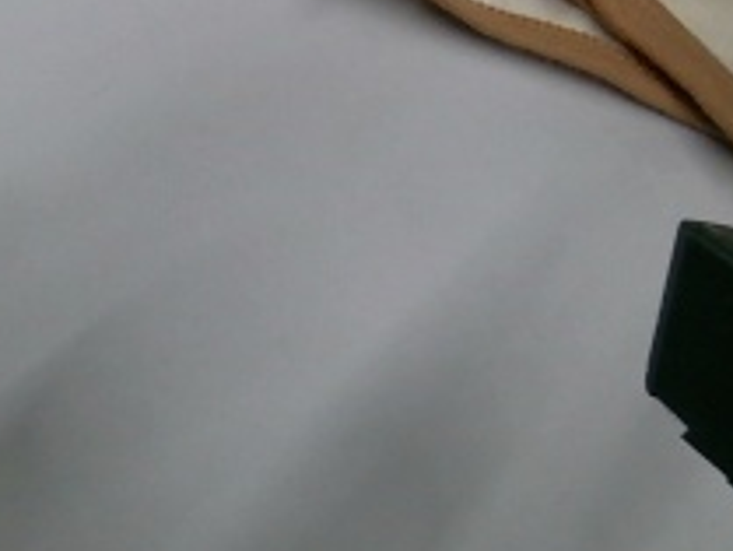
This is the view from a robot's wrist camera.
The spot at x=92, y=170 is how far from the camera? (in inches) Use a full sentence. The distance between the lens and the spot at x=92, y=170 is 4.9 inches.
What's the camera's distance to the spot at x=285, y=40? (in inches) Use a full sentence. The camera sees the spot at x=285, y=40 at a depth of 5.7 inches.
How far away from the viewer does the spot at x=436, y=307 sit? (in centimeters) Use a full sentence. Seen from the camera, the spot at x=436, y=307 lies at a depth of 13.3 centimeters.
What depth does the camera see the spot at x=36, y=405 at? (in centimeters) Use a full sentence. The range from the camera to the spot at x=36, y=405 is 10.8 centimeters.
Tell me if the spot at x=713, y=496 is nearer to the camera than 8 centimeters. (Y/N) N
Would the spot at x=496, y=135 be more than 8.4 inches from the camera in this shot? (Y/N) N
